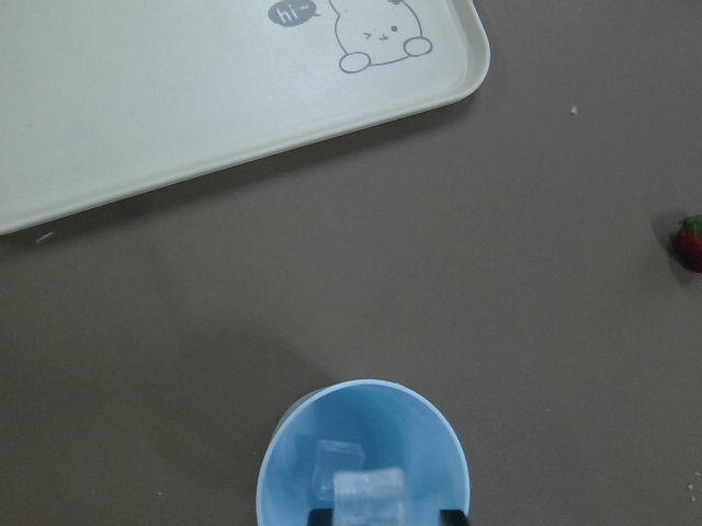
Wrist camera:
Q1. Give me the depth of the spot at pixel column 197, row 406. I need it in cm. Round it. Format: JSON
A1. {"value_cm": 25}

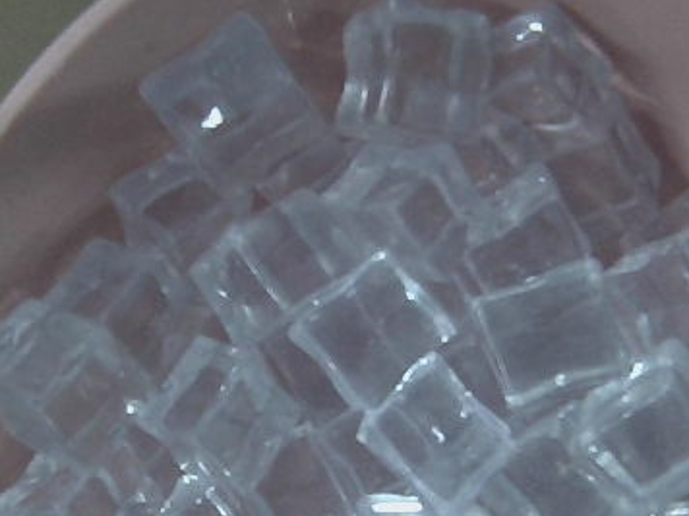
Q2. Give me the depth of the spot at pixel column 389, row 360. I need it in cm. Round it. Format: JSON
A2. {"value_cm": 17}

